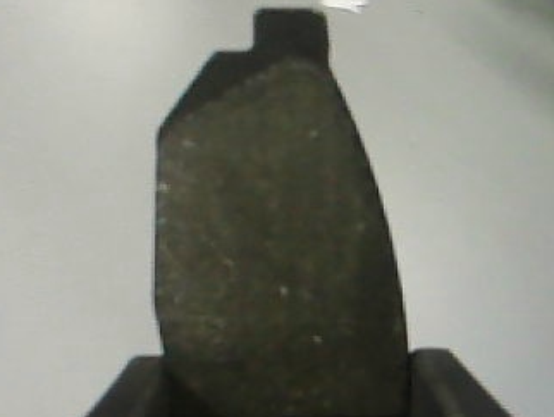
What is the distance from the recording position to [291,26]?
123 millimetres

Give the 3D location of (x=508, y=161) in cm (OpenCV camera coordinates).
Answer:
(37.1, -7.6, 135.4)

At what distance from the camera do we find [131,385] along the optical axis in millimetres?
110

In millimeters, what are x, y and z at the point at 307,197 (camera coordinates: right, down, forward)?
(4, -2, 115)

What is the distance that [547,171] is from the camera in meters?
1.349

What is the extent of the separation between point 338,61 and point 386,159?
19.2 centimetres

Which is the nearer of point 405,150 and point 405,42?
point 405,150

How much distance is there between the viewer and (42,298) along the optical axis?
3.782ft

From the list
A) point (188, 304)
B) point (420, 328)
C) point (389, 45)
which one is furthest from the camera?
point (389, 45)

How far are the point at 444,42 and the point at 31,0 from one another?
27.64 inches

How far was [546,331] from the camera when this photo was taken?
3.960ft

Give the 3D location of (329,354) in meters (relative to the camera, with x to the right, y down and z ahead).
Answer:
(0.007, 0.020, 0.116)

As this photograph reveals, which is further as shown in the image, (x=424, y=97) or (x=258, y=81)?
(x=424, y=97)

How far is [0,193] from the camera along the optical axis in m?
1.223

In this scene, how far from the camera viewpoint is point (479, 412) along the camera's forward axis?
10.0 cm

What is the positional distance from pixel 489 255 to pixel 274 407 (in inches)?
46.83

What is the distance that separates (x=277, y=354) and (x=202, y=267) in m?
0.016

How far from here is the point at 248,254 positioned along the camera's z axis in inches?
4.53

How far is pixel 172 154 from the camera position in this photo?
0.117 m

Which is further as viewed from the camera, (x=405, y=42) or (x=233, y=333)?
(x=405, y=42)

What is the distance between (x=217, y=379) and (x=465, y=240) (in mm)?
1191

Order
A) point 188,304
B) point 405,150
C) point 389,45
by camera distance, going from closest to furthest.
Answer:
point 188,304 < point 405,150 < point 389,45

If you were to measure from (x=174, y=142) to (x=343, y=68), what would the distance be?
51.36 inches
